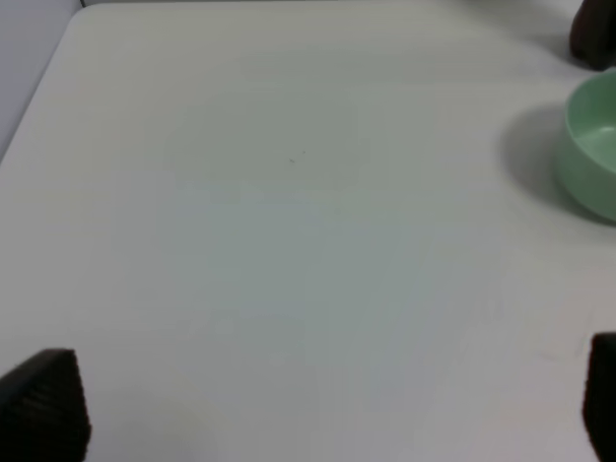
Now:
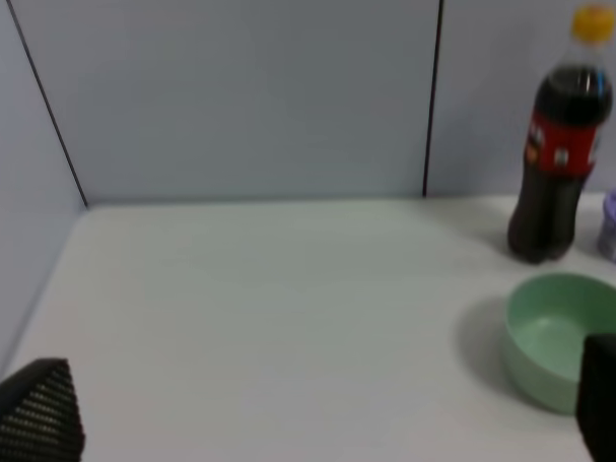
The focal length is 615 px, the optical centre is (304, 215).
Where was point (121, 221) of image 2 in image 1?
[121, 21]
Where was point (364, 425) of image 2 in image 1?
[396, 237]
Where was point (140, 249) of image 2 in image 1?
[144, 51]
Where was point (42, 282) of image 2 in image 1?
[35, 85]
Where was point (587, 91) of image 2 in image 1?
out of view
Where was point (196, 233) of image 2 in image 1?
[207, 35]
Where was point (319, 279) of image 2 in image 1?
[347, 87]
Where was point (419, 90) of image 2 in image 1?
out of view
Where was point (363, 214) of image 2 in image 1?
[401, 16]
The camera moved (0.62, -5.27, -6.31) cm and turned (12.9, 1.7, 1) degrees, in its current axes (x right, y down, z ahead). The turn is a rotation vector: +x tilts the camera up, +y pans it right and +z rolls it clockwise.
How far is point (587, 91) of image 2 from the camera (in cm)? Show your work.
Same point in image 1: out of view, so can't triangulate
Depth ≈ 49.6 cm
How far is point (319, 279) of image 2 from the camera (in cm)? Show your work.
Same point in image 1: (347, 87)
Lens distortion: small
With the camera's turn undone = (347, 87) rotated by (-12.9, -1.7, -1) degrees = (327, 227)
Shift in y = 227 - 279 = -52 px
Pixels from centre = 227 - 215 = 12 px
Depth = (focal length * move down - pixels from centre * move ahead) / shift = (615 * (-5.27) - 12 * (-6.31)) / (-52) = (-3241.05 - (-75.72)) / (-52) = -3165.33 / (-52) = 60.9 cm
